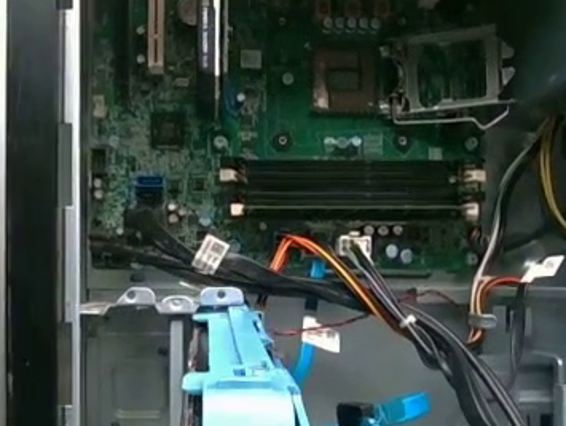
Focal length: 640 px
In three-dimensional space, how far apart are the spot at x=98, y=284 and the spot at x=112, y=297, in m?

0.012 metres

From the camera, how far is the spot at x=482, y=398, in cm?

30.5 centimetres

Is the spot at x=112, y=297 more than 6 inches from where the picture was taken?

yes

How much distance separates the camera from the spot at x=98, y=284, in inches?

15.1 inches

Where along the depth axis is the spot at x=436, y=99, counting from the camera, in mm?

410 millimetres

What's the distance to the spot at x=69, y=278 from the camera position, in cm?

23.2 centimetres

